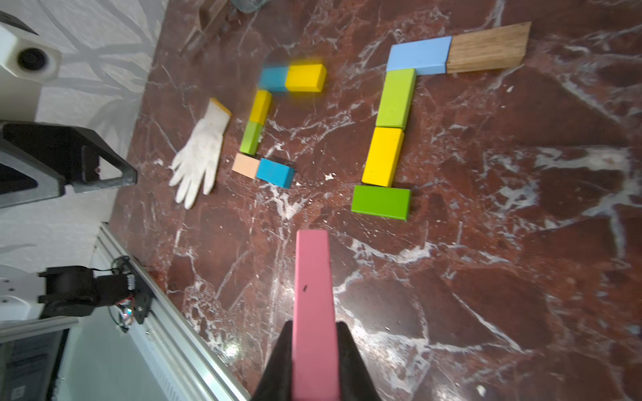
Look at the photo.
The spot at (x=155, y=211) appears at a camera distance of 53.9 centimeters.
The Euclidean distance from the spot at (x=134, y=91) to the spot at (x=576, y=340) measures 100.4 centimeters.
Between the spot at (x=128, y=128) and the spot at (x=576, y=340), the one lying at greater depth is the spot at (x=128, y=128).
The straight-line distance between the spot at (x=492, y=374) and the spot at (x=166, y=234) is 57.3 centimeters.
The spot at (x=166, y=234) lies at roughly 50.0 centimeters from the camera.
